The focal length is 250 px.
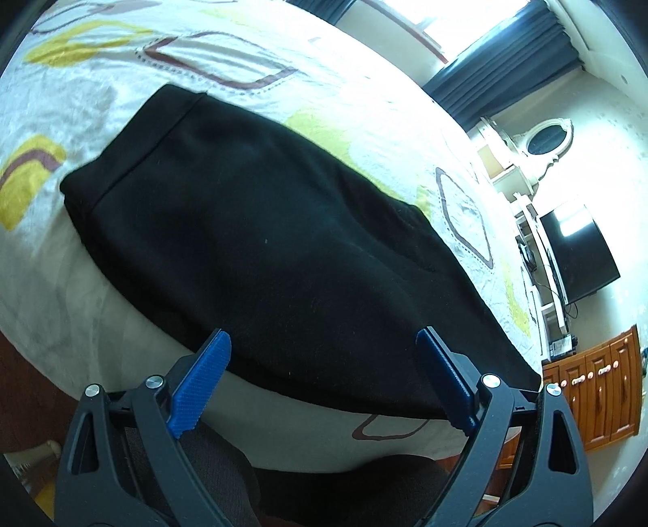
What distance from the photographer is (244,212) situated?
5.94 inches

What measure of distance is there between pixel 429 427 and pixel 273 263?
0.825 ft

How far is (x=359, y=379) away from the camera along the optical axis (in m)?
0.163

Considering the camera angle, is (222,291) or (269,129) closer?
(222,291)

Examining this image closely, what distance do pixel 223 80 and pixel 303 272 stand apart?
26.4cm

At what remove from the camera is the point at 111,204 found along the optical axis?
102 mm

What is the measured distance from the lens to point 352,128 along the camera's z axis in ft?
1.109

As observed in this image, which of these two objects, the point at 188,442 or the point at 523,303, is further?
the point at 523,303

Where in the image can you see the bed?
[73, 283]

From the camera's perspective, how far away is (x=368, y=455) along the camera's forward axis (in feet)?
0.700

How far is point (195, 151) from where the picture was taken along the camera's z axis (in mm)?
147

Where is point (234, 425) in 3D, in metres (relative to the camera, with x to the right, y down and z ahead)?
(-0.065, 0.120, 0.146)

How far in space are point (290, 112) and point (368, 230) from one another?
7.16 inches

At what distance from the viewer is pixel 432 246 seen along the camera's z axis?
0.284 m

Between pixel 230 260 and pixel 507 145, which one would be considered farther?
pixel 507 145

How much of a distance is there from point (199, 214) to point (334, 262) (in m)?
0.096

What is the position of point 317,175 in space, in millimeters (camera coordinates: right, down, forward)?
(-5, -74, 206)

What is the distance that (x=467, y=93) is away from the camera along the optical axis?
210.4 cm
